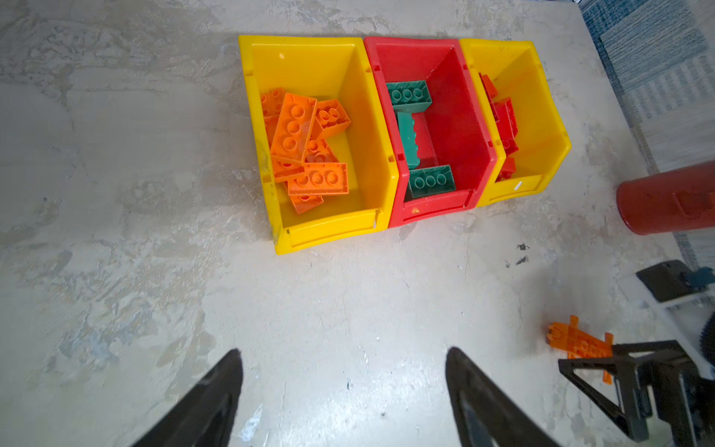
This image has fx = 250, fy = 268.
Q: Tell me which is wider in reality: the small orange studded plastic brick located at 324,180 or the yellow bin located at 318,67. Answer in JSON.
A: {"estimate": "yellow bin"}
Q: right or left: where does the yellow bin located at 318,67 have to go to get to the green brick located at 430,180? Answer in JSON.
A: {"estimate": "right"}
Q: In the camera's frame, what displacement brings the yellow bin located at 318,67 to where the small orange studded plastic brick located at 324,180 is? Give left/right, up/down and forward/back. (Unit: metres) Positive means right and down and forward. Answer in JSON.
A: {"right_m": 0.005, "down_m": 0.109, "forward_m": 0.005}
